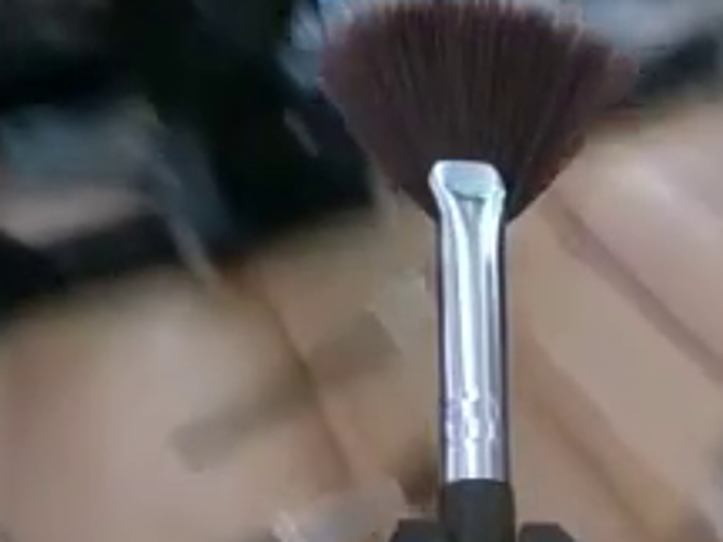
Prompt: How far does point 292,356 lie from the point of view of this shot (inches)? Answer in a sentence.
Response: In this image, the depth of point 292,356 is roughly 19.2 in.

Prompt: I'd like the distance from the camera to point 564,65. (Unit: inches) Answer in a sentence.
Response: The depth of point 564,65 is 5.0 in.

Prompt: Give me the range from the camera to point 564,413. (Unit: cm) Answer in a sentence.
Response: The depth of point 564,413 is 40.7 cm.

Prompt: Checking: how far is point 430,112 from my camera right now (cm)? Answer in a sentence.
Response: The depth of point 430,112 is 12.7 cm.

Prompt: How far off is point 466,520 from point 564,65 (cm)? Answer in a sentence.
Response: Taking depth into account, point 564,65 and point 466,520 are 5.5 cm apart.

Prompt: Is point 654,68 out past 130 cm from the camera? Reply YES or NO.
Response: NO

